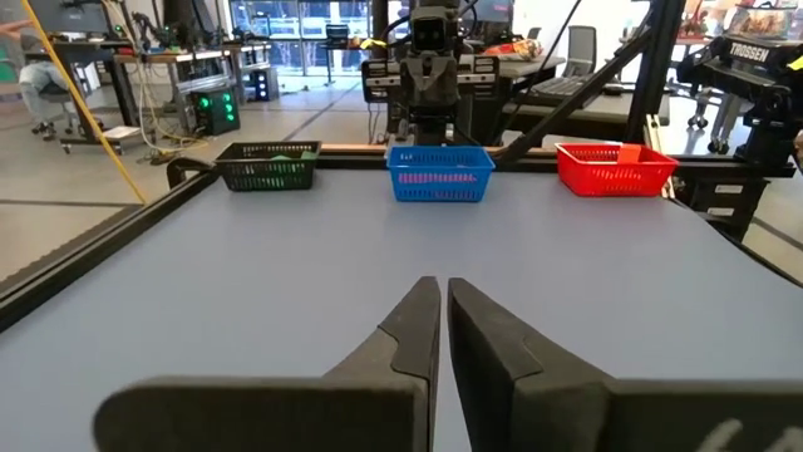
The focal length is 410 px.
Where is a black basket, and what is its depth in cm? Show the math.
Pixel: (266, 167)
Opposite edges: (217, 166), (314, 166)
Apparent size = 314 - 217 = 97 px
Actual size ≈ 14.2 cm
Distance from the camera = focal length × actual size / apparent size = 410 × 14.2 / 97 = 60.0 cm
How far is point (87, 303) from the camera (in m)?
0.38
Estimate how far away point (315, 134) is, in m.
4.17
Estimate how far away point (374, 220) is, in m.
0.54
